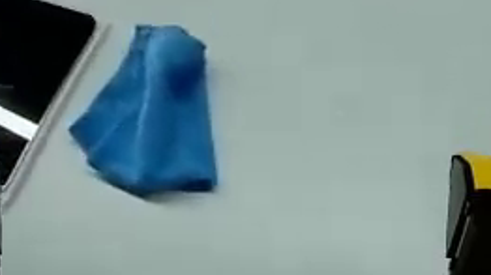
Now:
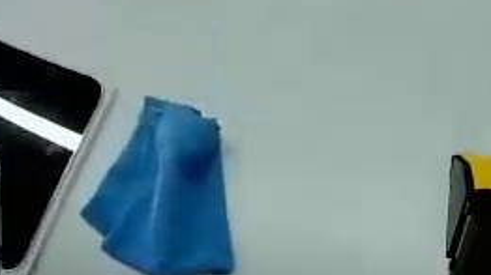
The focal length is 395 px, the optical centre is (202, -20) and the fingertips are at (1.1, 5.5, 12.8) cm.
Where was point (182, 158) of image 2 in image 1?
[169, 71]
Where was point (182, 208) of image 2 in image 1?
[167, 122]
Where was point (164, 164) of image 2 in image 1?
[152, 79]
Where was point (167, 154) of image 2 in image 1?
[155, 69]
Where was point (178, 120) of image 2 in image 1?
[167, 38]
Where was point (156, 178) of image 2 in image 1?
[143, 95]
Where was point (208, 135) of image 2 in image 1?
[195, 52]
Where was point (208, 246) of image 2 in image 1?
[192, 158]
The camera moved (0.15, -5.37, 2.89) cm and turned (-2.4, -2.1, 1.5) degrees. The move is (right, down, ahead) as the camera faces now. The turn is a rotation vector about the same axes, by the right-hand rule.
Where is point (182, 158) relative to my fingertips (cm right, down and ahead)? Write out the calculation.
In image 1: (169, 71)
Lens distortion: too large to triangulate
Estimated depth ≈ 20.9 cm
Right of the camera ≈ -1.1 cm
Down from the camera ≈ 10.1 cm
Offset = (right, down, depth) - fingertips = (-1.1, 10.1, 20.9) - (1.1, 5.5, 12.8) = (-2.2, 4.6, 8.1) cm
Would closing now pinch that exact spot? no
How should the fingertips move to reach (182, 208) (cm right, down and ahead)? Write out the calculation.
In image 1: (167, 122)
Lens distortion: too large to triangulate
Estimated depth ≈ 19.6 cm
Right of the camera ≈ -1.1 cm
Down from the camera ≈ 12.9 cm
Offset = (right, down, depth) - fingertips = (-1.1, 12.9, 19.6) - (1.1, 5.5, 12.8) = (-2.2, 7.4, 6.8) cm
Would closing now pinch that exact spot? no
